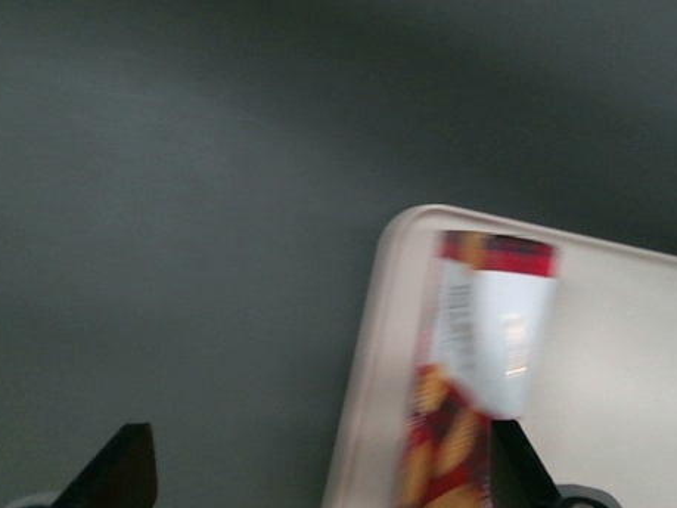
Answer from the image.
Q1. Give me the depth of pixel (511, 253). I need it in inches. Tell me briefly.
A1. Pixel (511, 253) sits 11.9 in from the camera.

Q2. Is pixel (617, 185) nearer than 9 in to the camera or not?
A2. No

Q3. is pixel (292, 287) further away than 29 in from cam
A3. No

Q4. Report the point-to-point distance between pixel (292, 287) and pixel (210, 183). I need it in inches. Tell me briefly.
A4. The estimated distance from pixel (210, 183) to pixel (292, 287) is 3.4 in.

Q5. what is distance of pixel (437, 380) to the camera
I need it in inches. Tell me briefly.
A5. The image puts pixel (437, 380) at a depth of 13.9 in.

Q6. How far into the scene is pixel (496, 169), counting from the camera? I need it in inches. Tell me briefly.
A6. Pixel (496, 169) sits 15.0 in from the camera.

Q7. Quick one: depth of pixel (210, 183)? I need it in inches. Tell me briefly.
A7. Pixel (210, 183) lies at roughly 14.9 in from the camera.

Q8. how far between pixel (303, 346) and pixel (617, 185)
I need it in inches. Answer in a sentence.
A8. In the real scene, pixel (303, 346) and pixel (617, 185) are separated by 9.5 in, point to point.

